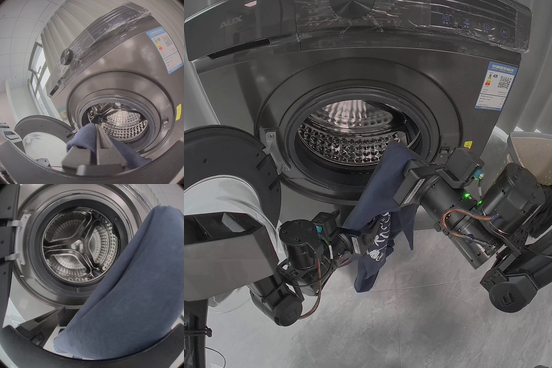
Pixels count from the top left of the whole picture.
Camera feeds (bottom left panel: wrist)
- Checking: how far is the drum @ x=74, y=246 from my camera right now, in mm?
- 406 millimetres
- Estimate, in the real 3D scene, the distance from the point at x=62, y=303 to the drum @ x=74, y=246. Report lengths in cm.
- 36.9 centimetres
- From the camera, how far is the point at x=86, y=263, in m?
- 0.508 metres
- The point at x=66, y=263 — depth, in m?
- 0.454 metres
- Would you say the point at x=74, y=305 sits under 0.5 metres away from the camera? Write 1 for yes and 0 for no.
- 1
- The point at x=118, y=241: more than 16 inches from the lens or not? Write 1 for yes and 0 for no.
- 0
